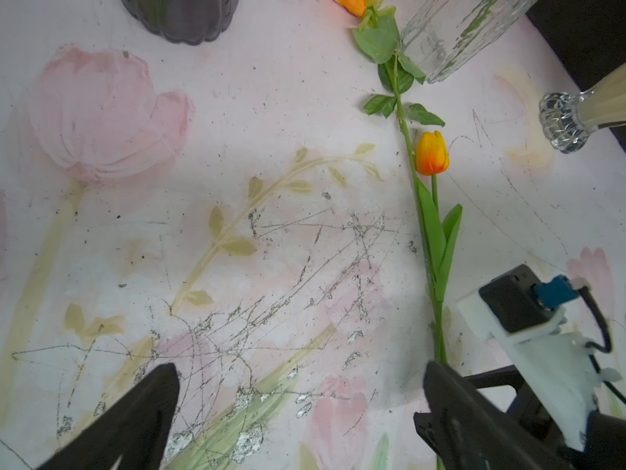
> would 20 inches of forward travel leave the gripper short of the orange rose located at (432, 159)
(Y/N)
N
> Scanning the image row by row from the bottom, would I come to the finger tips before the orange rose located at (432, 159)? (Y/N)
Y.
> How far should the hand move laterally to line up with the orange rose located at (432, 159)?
Around 13.9 centimeters to the right.
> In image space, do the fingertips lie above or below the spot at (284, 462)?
The fingertips appear above the spot at (284, 462) in the photo.
